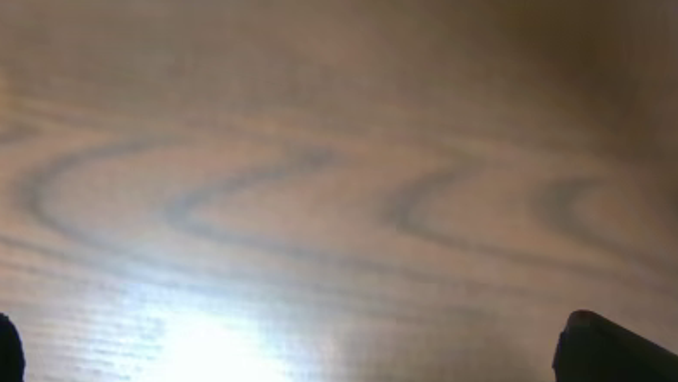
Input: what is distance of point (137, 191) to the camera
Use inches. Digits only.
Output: 13.6
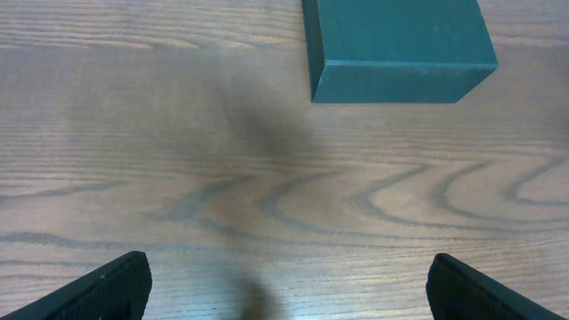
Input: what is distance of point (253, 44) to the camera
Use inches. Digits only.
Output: 16.1
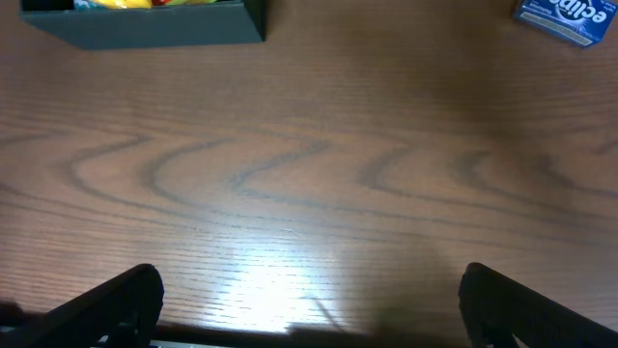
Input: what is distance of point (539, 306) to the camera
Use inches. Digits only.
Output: 2.6
